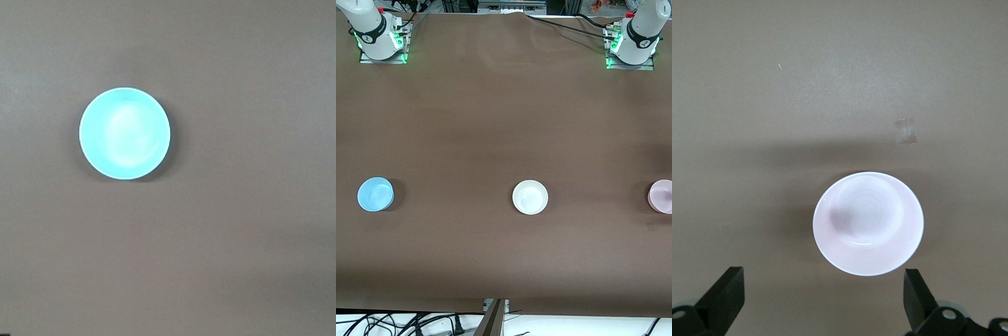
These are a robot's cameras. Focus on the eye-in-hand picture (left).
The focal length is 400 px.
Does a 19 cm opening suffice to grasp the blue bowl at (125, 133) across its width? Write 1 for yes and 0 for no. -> 1
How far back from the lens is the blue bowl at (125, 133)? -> 55.9 cm.
